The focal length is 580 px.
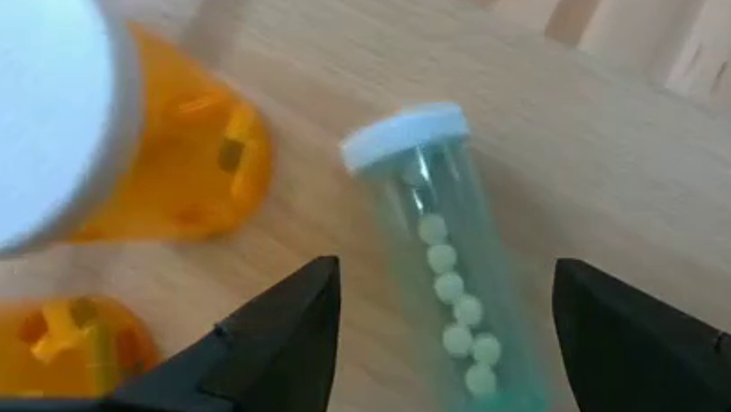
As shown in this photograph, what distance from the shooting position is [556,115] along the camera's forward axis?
0.121 metres

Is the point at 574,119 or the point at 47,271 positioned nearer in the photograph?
the point at 574,119

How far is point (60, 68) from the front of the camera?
0.076m

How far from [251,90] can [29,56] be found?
6.4 centimetres

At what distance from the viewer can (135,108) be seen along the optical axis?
0.082 m

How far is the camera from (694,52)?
9.94 inches

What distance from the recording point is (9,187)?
0.076 meters

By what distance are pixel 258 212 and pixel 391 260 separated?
3.3cm

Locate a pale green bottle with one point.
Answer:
[454, 294]

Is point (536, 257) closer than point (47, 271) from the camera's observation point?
Yes

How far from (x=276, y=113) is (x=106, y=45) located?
59 mm

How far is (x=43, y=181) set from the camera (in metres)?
0.075

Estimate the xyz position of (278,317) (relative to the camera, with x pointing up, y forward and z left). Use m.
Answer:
(-0.015, 0.079, 0.011)

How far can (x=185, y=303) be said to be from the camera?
13.8cm

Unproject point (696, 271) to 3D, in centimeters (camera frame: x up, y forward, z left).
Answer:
(-1.3, 11.4, -6.7)

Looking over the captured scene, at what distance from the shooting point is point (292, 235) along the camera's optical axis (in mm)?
133

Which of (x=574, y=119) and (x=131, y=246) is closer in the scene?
(x=574, y=119)

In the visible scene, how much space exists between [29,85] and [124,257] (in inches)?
2.90
